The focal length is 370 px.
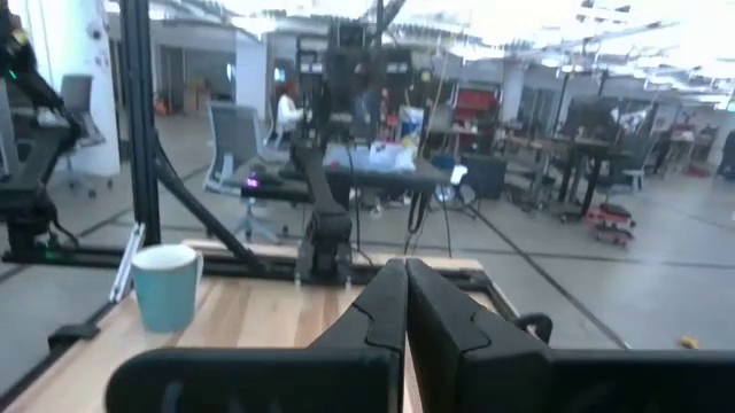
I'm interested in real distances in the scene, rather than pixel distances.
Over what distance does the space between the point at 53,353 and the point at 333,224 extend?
485 millimetres

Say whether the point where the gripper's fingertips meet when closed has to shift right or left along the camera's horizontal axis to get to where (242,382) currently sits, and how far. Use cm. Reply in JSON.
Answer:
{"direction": "left", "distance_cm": 2.3}

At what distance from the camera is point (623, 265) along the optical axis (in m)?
3.306

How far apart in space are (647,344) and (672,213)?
11.094 feet

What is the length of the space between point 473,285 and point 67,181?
4.300 metres

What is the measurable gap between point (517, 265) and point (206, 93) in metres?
3.519

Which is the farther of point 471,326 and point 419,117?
point 419,117

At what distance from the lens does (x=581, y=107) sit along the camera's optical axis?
4227mm

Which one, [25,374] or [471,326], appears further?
[25,374]

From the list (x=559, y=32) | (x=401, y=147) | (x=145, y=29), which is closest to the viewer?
(x=145, y=29)

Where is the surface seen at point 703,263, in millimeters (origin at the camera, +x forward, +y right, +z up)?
(3546, 3231, -521)

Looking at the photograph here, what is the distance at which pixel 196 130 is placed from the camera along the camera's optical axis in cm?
404.1

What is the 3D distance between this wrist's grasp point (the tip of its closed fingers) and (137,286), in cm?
60.2

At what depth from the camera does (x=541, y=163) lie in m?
4.438

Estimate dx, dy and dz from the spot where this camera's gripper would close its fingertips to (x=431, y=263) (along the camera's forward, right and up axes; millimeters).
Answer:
(819, 147, -116)

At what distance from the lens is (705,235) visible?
13.886 feet

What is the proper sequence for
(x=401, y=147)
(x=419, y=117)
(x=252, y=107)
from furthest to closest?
1. (x=252, y=107)
2. (x=419, y=117)
3. (x=401, y=147)

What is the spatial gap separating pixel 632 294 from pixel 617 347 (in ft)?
2.887

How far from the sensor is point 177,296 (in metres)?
0.587

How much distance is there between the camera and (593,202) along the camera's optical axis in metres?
4.273

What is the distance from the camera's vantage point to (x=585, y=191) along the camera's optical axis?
14.012 feet

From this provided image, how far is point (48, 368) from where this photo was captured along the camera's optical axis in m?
0.498

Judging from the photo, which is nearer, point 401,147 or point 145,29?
point 145,29

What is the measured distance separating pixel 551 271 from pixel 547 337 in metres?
2.687

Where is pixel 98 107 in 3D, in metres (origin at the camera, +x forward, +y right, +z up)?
(3.623, -2.654, 1.004)

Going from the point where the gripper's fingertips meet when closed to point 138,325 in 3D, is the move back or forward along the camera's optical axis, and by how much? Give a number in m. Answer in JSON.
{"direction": "forward", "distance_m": 0.490}

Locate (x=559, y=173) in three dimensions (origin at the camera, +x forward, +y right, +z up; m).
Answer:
(4.450, 2.306, 0.426)
